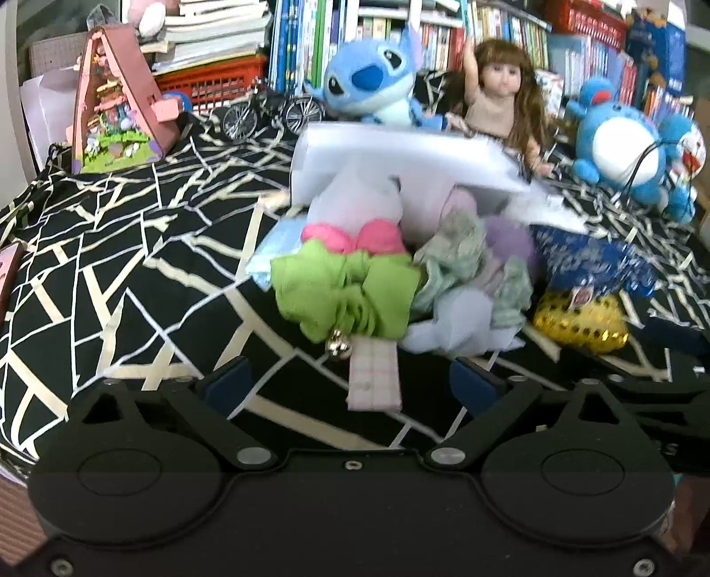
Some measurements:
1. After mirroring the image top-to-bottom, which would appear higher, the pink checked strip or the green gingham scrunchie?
the pink checked strip
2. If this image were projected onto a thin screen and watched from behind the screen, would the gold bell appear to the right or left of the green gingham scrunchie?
right
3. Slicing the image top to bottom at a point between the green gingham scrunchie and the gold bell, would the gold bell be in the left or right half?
left
